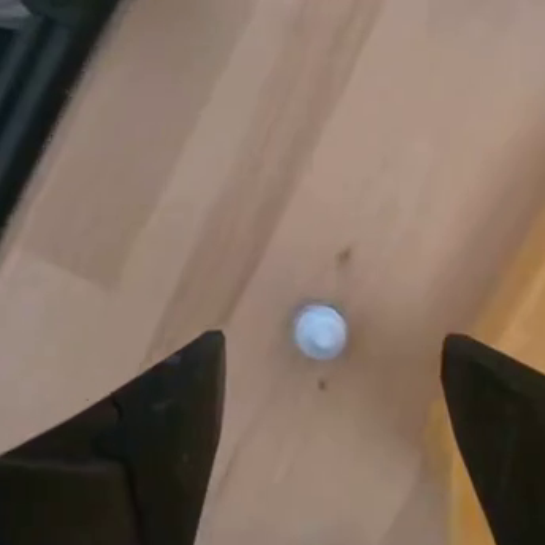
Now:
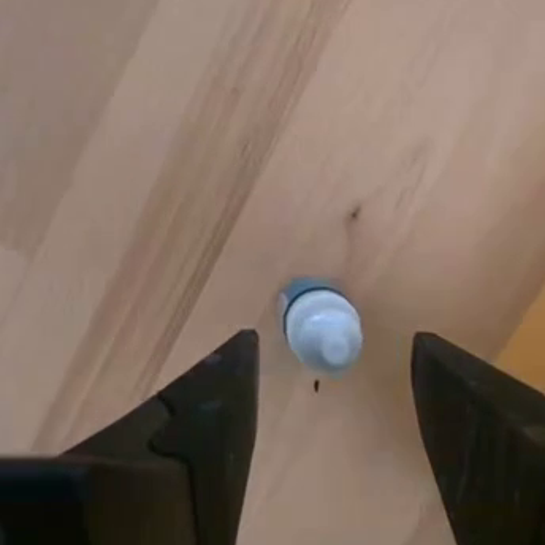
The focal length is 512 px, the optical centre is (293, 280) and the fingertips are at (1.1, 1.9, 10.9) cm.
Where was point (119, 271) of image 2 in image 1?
[173, 300]
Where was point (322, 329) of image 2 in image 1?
[317, 332]
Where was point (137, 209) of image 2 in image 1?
[186, 255]
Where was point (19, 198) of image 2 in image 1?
[102, 249]
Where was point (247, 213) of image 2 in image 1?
[269, 253]
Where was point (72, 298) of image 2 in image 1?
[138, 319]
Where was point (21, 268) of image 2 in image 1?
[102, 298]
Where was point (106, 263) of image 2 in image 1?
[164, 294]
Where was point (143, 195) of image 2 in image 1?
[191, 245]
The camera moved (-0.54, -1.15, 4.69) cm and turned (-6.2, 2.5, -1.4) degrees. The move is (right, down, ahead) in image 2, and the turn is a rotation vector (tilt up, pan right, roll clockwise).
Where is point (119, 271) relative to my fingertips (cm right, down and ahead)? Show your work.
Match in image 1: (173, 300)
Lens distortion: small
With the camera's turn undone = (173, 300) rotated by (6.2, -2.5, 1.4) degrees = (149, 241)
Shift in x = 149 - 119 = 30 px
Pixels from centre = 149 - 293 = -144 px
Depth = (focal length * move right - pixels from centre * move ahead) / shift = (512 * (-0.54) - (-144) * 4.69) / 30 = (-276.48 - (-675.36)) / 30 = 398.88 / 30 = 13.3 cm
Right of the camera = (x - centre x) * depth / focal length = (119 - 293) * 13.3 / 512 = -4.5 cm
Down from the camera = (y - centre y) * depth / focal length = (271 - 280) * 13.3 / 512 = -0.2 cm
Offset = (right, down, depth) - fingertips = (-4.5, -0.2, 13.3) - (1.1, 1.9, 10.9) = (-5.6, -2.1, 2.4) cm
Between the fingers? no
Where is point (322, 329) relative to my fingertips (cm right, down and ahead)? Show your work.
Match in image 1: (317, 332)
Lens distortion: small
With the camera's turn undone = (317, 332) rotated by (6.2, -2.5, 1.4) degrees = (294, 277)
Shift in y = 277 - 329 = -52 px
Pixels from centre = 277 - 280 = -3 px
Depth = (focal length * move down - pixels from centre * move ahead) / shift = (512 * (-1.15) - (-3) * 4.69) / (-52) = (-588.8 - (-14.07)) / (-52) = -574.73 / (-52) = 11.1 cm
Right of the camera = (x - centre x) * depth / focal length = (322 - 293) * 11.1 / 512 = 0.6 cm
Down from the camera = (y - centre y) * depth / focal length = (329 - 280) * 11.1 / 512 = 1.1 cm
Offset = (right, down, depth) - fingertips = (0.6, 1.1, 11.1) - (1.1, 1.9, 10.9) = (-0.5, -0.8, 0.2) cm
Between the fingers? yes
